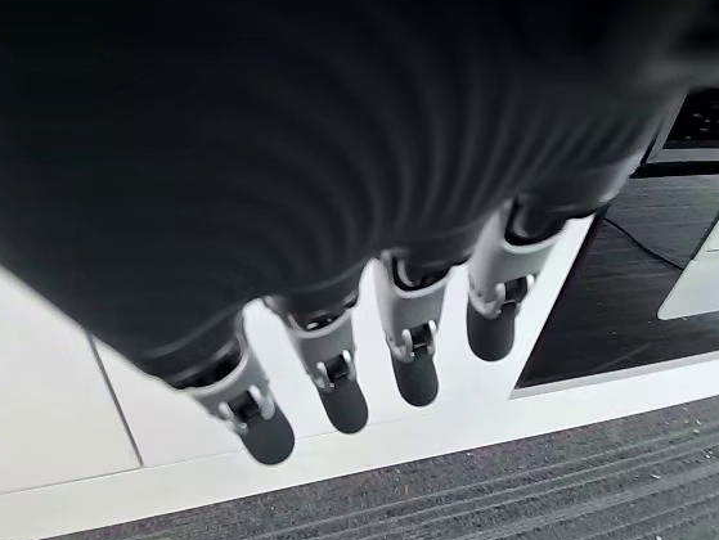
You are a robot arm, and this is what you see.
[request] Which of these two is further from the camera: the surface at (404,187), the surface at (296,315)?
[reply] The surface at (296,315).
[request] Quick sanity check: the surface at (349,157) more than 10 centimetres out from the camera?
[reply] Nope.
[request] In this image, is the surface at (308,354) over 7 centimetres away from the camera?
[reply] Yep.
